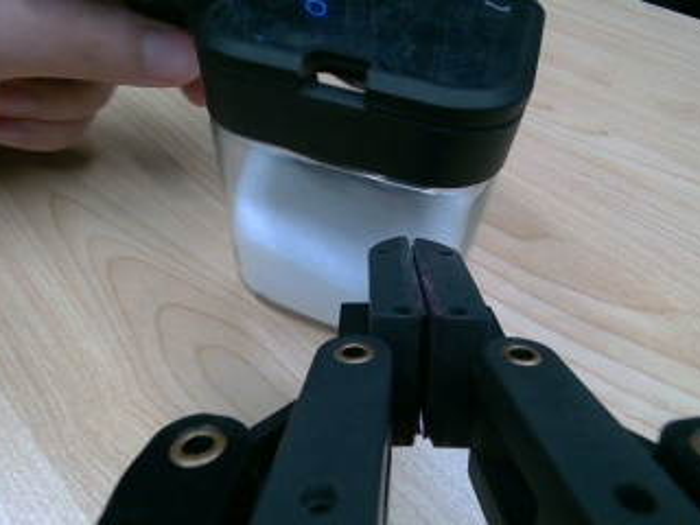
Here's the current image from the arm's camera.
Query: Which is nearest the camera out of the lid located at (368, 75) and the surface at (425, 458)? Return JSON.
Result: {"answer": "lid located at (368, 75)"}
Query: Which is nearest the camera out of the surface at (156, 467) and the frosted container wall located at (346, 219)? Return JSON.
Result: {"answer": "surface at (156, 467)"}
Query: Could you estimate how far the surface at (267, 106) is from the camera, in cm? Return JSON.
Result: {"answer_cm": 10.1}
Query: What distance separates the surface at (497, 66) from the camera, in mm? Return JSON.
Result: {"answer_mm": 90}
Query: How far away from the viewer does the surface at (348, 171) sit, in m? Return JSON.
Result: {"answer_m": 0.106}
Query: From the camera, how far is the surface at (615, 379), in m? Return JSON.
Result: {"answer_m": 0.146}
